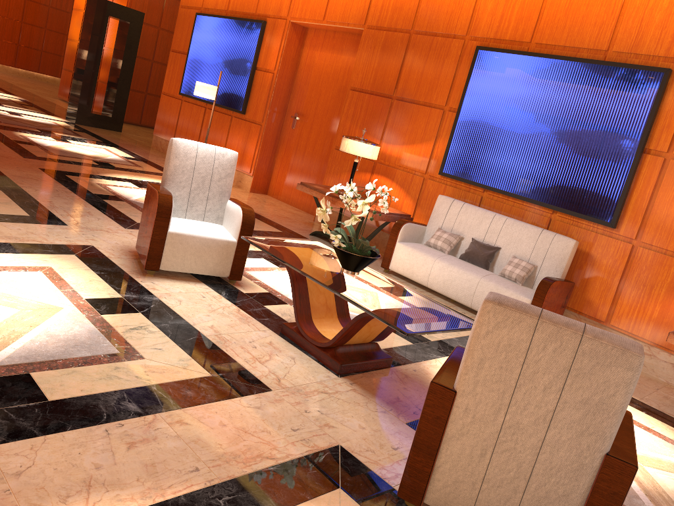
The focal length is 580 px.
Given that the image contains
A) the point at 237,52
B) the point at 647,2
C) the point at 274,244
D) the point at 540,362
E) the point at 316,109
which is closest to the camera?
the point at 540,362

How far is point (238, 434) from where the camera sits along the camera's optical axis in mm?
2537

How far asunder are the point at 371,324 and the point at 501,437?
1.43 meters

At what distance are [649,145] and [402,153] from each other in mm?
2738

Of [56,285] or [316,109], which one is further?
[316,109]

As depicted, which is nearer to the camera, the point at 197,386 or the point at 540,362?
the point at 540,362

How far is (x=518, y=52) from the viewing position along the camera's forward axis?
6018 millimetres

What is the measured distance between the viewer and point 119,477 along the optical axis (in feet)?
6.82

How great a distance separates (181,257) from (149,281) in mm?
293

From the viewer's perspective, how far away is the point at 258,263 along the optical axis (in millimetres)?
5263

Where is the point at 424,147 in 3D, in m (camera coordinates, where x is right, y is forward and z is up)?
(1.02, 6.84, 0.96)

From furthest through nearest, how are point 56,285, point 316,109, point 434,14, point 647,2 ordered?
point 316,109 > point 434,14 > point 647,2 > point 56,285

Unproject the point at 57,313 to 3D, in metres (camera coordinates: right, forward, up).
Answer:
(-1.54, 3.21, -0.46)

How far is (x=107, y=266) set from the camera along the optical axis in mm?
4159

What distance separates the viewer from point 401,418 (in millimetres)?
3089

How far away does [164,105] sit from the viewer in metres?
10.9

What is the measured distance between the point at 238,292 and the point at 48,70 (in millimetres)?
21033

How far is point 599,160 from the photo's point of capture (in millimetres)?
5414

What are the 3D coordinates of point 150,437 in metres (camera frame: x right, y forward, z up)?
(-0.75, 2.35, -0.84)

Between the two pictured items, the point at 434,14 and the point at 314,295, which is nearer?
the point at 314,295

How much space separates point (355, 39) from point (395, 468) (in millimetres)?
6709

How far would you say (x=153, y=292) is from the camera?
389 cm

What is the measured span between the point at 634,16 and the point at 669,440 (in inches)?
145
